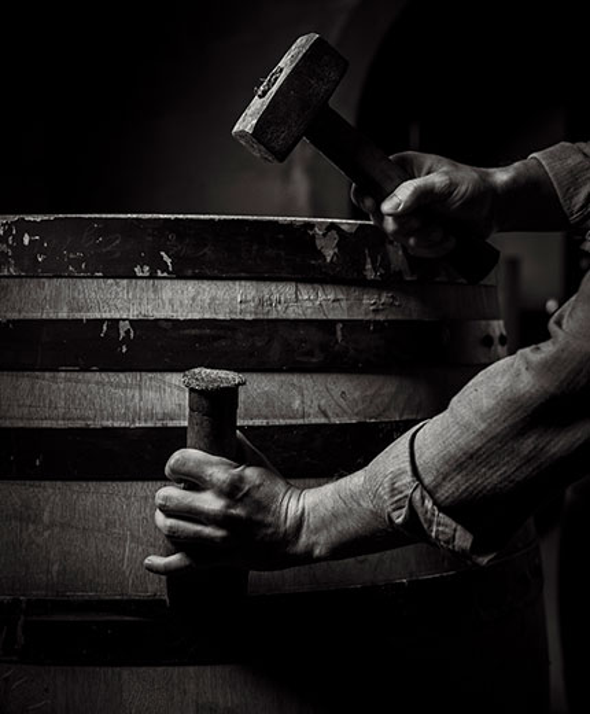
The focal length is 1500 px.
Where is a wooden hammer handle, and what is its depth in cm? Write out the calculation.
Location: (384, 184)
Opposite edges: (314, 118), (485, 276)
Size in pixels = √((485 - 314)² + (276 - 118)²) = 233 px
True size ≈ 18.7 cm
Distance = focal length · true size / size in pixels = 1500 · 18.7 / 233 = 120.4 cm
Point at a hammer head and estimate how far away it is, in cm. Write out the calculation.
Location: (290, 98)
Opposite edges: (251, 151), (329, 44)
Size in pixels = √((329 - 251)² + (151 - 44)²) = 132 px
True size ≈ 10.4 cm
Distance = focal length · true size / size in pixels = 1500 · 10.4 / 132 = 118.2 cm
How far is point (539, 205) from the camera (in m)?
1.317
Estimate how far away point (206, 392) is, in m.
1.018
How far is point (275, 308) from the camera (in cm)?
113.2
